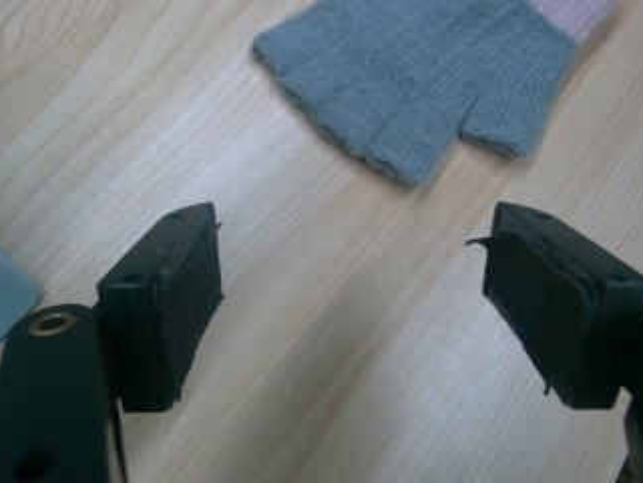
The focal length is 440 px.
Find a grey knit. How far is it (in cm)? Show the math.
Position in the image: (406, 73)
Edge pixels: (288, 92), (555, 92)
Apparent size = 555 - 288 = 267 px
Physical size ≈ 11.3 cm
Depth = focal length * physical size / apparent size = 440 * 11.3 / 267 = 18.6 cm
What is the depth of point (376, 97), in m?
0.175
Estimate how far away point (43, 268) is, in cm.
14.7
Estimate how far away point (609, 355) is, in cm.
7.4
